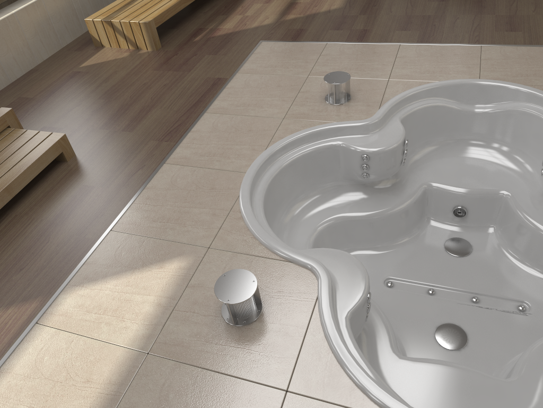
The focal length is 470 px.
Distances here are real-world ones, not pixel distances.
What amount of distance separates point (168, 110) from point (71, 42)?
5.60 feet

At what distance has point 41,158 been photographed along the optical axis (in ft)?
7.85

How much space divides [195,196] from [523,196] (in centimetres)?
171

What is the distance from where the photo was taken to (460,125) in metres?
2.75

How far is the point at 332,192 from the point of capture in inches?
104

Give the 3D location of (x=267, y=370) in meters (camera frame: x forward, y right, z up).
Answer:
(1.50, -0.01, -0.53)

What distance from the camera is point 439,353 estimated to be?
84.6 inches

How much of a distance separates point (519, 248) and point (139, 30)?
2948mm

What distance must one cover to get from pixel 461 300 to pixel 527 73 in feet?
4.42

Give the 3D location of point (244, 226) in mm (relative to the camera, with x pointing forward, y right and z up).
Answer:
(2010, -114, -96)

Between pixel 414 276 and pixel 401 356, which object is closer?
pixel 401 356

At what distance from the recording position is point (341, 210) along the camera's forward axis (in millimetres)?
2585

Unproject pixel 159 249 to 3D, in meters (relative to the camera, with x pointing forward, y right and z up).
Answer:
(1.97, -0.47, -0.19)

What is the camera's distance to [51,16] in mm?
3741

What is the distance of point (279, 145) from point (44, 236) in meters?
1.19

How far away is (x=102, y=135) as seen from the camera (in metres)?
2.74

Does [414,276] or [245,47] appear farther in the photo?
[245,47]

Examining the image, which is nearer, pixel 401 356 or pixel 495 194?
pixel 401 356

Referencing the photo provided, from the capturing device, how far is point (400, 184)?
2667mm

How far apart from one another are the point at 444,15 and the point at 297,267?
8.31 ft

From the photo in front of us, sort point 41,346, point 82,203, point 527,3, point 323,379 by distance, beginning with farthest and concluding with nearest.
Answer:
1. point 527,3
2. point 82,203
3. point 41,346
4. point 323,379

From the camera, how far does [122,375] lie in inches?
61.1

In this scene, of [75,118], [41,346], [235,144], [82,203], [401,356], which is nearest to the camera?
[41,346]
